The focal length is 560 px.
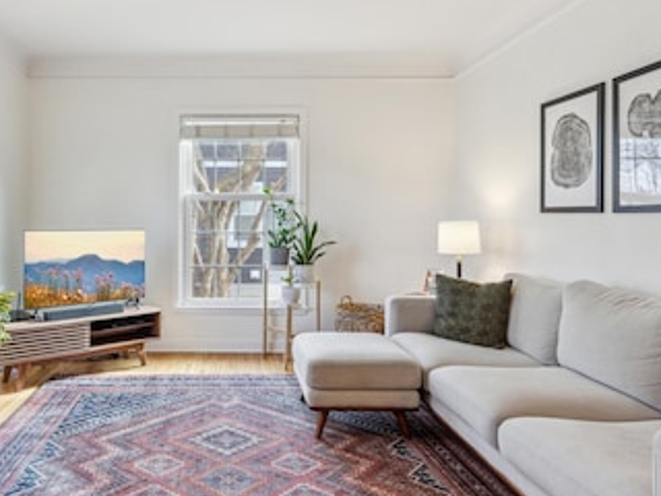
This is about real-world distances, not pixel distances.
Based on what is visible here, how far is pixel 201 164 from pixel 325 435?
103 inches

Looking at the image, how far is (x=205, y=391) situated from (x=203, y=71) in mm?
2606

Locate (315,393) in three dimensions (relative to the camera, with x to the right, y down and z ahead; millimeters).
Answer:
(-109, 741, 2923)

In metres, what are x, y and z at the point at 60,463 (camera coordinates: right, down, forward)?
(-1.27, 1.01, 2.47)

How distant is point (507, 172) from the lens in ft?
13.5

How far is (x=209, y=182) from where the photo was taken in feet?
15.5

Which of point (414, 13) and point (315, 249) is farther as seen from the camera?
point (315, 249)

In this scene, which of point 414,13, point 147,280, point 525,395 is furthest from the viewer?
point 147,280

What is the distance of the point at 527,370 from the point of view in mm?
2806

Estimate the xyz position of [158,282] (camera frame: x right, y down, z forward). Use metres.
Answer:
(-1.50, 0.29, 4.60)

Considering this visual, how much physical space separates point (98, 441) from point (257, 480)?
90 cm

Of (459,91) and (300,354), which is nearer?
(300,354)

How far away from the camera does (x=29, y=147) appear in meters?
4.29

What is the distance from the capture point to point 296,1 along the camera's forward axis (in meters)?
3.42

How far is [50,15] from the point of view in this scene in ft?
11.0

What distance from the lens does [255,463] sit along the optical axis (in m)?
2.64

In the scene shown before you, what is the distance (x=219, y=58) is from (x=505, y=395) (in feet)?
11.2

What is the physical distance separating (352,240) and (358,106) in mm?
1142

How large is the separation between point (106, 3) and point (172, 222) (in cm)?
190

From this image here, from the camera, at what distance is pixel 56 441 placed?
8.86 feet

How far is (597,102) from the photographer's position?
3.14 meters

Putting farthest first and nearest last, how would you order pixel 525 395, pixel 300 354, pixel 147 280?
pixel 147 280 > pixel 300 354 > pixel 525 395

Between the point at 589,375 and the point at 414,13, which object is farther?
the point at 414,13
